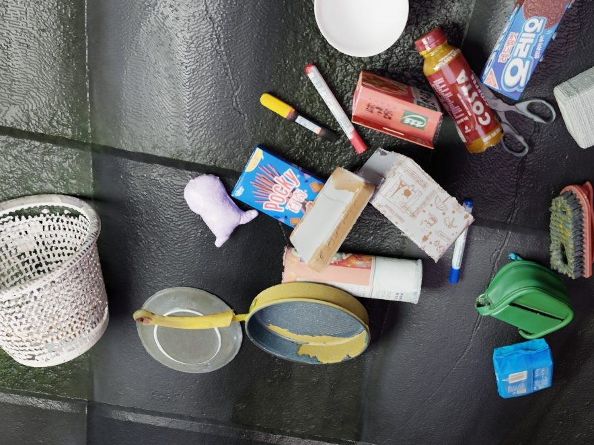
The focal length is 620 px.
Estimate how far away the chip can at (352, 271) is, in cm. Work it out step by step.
Edges: (283, 269), (421, 282)
Actual span across the line of sight ~ 21.8 cm
Span in the image = sqrt((421 - 283)**2 + (282 - 269)**2) = 139 px
Distance = focal length * actual span / span in the image = 620 * 21.8 / 139 = 97.2 cm
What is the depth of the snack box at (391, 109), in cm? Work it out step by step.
Edges: (353, 93), (440, 122)
Actual span across the line of sight ~ 12.2 cm
Span in the image = sqrt((440 - 353)**2 + (122 - 93)**2) = 92 px
Distance = focal length * actual span / span in the image = 620 * 12.2 / 92 = 82.2 cm
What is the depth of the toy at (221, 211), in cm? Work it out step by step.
Edges: (189, 180), (232, 232)
Actual span across the line of sight ~ 10.3 cm
Span in the image = sqrt((232 - 189)**2 + (232 - 180)**2) = 67 px
Distance = focal length * actual span / span in the image = 620 * 10.3 / 67 = 95.3 cm
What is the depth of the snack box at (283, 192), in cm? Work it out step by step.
Edges: (243, 169), (310, 204)
Actual span across the line of sight ~ 11.2 cm
Span in the image = sqrt((310 - 243)**2 + (204 - 169)**2) = 76 px
Distance = focal length * actual span / span in the image = 620 * 11.2 / 76 = 91.4 cm
